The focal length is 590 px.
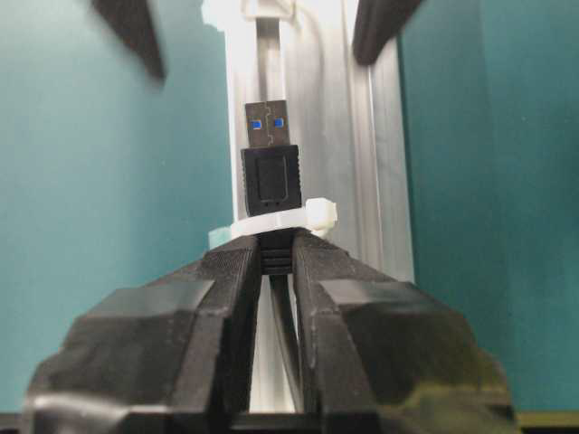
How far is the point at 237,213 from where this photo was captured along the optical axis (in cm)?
22.2

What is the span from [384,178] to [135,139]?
0.096 m

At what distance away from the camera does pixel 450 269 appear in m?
0.228

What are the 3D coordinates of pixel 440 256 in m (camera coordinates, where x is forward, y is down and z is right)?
(0.228, 0.012, 0.060)

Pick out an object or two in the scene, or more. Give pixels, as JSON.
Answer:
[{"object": "white ring", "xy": [281, 220]}]

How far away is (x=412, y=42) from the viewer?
9.36 inches

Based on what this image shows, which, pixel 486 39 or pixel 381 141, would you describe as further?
pixel 486 39

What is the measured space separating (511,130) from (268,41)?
10.4cm

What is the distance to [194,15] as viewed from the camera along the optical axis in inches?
9.15

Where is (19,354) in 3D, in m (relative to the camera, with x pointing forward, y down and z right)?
(0.214, 0.047, -0.097)

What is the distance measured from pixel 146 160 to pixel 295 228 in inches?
3.64

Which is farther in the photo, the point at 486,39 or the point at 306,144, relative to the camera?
the point at 486,39

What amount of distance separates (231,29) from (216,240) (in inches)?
3.23

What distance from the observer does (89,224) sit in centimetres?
22.1

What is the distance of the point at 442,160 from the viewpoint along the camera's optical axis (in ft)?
0.767

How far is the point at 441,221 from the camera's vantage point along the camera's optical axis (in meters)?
0.230

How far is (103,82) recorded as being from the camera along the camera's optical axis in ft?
0.745
